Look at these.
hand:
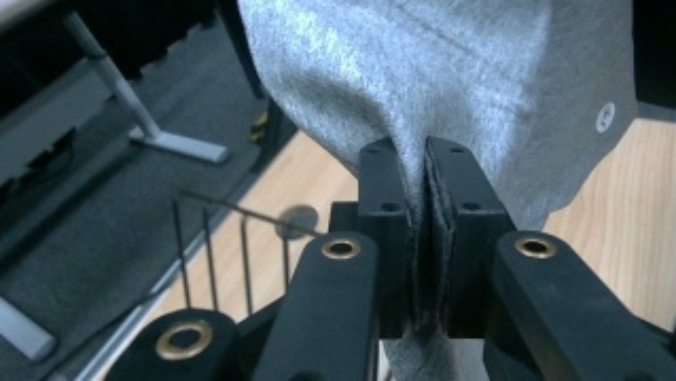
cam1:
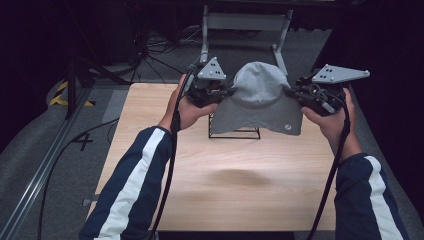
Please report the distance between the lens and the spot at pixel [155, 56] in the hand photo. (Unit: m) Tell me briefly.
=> Looks like 2.31 meters.
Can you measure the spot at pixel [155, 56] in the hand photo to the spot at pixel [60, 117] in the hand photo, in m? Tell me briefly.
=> Around 0.85 meters.
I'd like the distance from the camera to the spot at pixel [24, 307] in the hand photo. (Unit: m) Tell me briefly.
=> About 1.44 meters.
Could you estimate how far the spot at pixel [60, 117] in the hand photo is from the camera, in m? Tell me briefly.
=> Depth: 1.57 meters.
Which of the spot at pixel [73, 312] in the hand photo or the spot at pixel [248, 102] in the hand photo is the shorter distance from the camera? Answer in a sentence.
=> The spot at pixel [73, 312] in the hand photo is closer.
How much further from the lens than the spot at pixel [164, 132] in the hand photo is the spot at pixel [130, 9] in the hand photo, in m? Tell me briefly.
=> Estimated 0.33 meters.
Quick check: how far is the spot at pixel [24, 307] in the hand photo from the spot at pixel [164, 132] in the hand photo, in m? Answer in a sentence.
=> They're about 0.74 meters apart.
